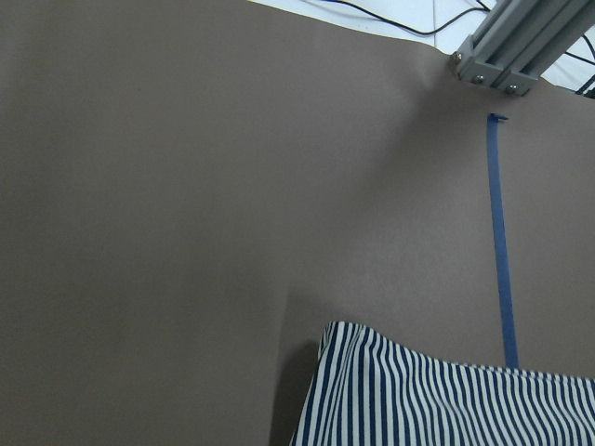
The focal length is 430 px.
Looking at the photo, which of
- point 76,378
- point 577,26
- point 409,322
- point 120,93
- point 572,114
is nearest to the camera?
point 76,378

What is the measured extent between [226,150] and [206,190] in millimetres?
36

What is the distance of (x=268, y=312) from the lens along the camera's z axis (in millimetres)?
275

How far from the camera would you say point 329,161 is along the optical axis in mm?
330

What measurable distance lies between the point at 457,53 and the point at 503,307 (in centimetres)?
22.5

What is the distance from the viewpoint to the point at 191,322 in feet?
0.86

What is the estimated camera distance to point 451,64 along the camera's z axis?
1.310 feet

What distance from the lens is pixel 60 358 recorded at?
0.24 meters

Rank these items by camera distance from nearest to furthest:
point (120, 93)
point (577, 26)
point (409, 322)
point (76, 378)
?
1. point (76, 378)
2. point (409, 322)
3. point (120, 93)
4. point (577, 26)

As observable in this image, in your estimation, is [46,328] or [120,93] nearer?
[46,328]

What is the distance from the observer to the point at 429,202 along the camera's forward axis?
0.34 m

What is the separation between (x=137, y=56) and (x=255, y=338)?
0.23 metres

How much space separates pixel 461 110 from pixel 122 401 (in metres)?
0.34

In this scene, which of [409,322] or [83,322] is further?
[409,322]

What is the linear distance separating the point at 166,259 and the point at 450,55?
31.4 centimetres

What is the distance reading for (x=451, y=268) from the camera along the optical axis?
31.7cm

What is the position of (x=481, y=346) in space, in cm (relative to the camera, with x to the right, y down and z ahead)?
(12.6, 8.3, 29.7)

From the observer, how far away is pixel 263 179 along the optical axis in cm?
31.1

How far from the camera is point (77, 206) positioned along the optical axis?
274 millimetres

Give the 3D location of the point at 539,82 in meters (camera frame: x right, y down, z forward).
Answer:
(0.235, -0.140, 0.420)

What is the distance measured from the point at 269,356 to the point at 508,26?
1.046 ft

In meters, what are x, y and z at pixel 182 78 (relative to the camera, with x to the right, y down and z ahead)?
(-0.088, -0.112, 0.330)

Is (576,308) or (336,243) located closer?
(336,243)
